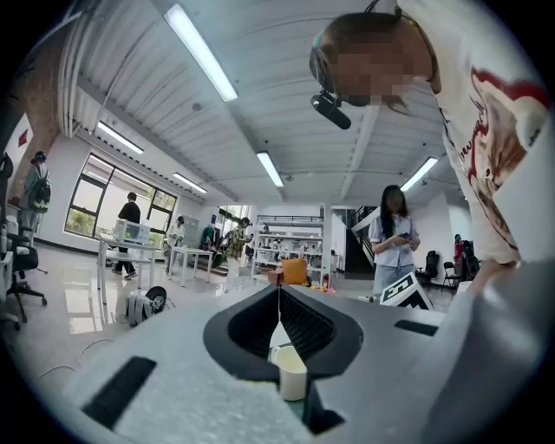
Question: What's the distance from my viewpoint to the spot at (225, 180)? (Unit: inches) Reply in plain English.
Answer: The range from the camera to the spot at (225, 180) is 146.1 inches.

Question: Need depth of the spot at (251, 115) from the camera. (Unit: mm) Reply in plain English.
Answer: The spot at (251, 115) sits 1714 millimetres from the camera.

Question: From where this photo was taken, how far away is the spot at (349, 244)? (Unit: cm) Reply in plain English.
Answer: The spot at (349, 244) appears at a camera distance of 552.3 centimetres.

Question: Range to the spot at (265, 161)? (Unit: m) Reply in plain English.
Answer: From the lens, the spot at (265, 161) is about 2.306 metres away.

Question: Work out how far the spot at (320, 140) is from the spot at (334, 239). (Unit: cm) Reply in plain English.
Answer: The spot at (320, 140) and the spot at (334, 239) are 509.6 centimetres apart.

